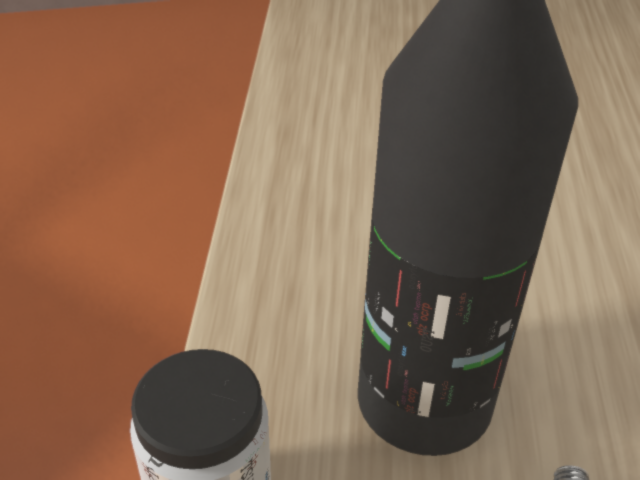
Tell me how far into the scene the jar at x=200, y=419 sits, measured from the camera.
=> 38.3 centimetres.
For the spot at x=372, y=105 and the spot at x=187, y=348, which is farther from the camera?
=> The spot at x=372, y=105.
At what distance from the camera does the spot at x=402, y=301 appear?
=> 41.8 centimetres.
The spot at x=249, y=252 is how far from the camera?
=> 62.5 centimetres.
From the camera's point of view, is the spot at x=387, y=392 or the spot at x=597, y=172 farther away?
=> The spot at x=597, y=172.
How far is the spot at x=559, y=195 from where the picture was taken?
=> 68.1 centimetres.
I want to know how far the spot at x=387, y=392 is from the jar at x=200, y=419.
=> 13.1 centimetres.
